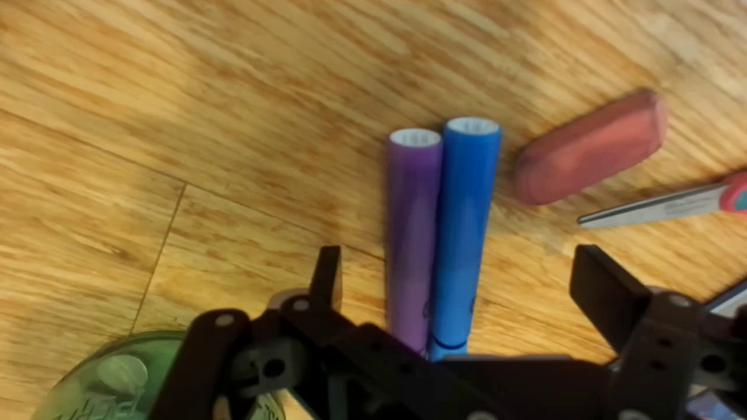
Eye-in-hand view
camera to the wooden table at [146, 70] distance pls
[metres] Answer in a sentence. I'd say 0.127 m.
Estimate depth: the pink eraser. [metres] Answer in a sentence. It's 0.139 m away.
How wide does the pink eraser measure? [metres] Tell me briefly. Somewhere near 0.022 m.
So how far is the pink eraser at [592, 146] from the wooden table? [metres] Tell me briefly. roughly 0.140 m
